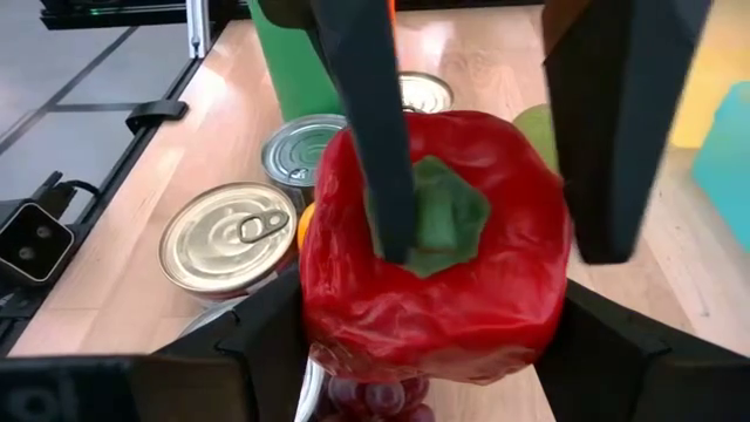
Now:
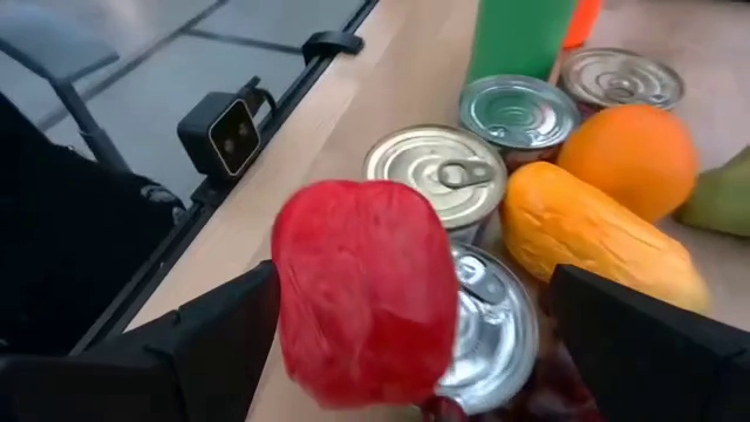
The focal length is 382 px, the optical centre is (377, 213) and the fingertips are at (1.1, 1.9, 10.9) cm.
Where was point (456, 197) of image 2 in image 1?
[255, 251]
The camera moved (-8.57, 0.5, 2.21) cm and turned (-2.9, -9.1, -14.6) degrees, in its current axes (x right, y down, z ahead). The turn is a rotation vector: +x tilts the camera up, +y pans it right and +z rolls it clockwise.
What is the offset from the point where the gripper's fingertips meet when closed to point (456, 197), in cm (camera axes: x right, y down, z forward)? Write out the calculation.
In image 1: (255, 251)
Lens distortion: small
Corrected for the turn = (255, 251) rotated by (2.9, 9.1, 14.6) degrees = (316, 207)
Shift in x = 316 - 456 = -140 px
Pixels from centre = 316 - 377 = -61 px
Depth = (focal length × move right - pixels from centre × move ahead) / shift = (382 × (-8.57) - (-61) × 2.21) / (-140) = (-3273.74 - (-134.81)) / (-140) = -3138.93 / (-140) = 22.4 cm
Right of the camera = (x - centre x) × depth / focal length = (456 - 377) × 22.4 / 382 = 4.6 cm
Down from the camera = (y - centre y) × depth / focal length = (197 - 213) × 22.4 / 382 = -0.9 cm
Offset = (right, down, depth) - fingertips = (4.6, -0.9, 22.4) - (1.1, 1.9, 10.9) = (3.5, -2.8, 11.5) cm
Is that point where the fingertips would close? no
